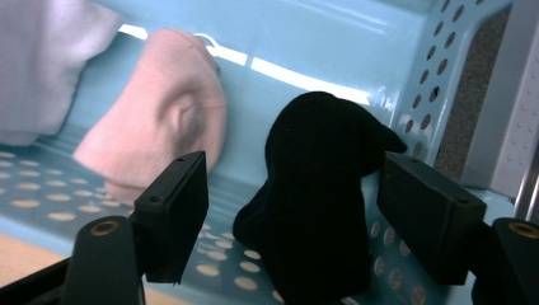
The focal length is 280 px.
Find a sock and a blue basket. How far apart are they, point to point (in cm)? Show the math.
Sock: pixel (162, 123), depth ≈ 12.3 cm
Blue basket: pixel (376, 51), depth ≈ 18.0 cm
Gap in the image plane ≈ 13.0 cm
Depth gap = 18.0 - 12.3 = 5.7 cm
Distance = √(gap in the image plane² + depth gap²) = √(13.0² + 5.7²) = 14.2 cm
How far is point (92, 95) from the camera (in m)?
0.180
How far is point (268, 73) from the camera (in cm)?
18.0
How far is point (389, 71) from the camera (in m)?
0.179
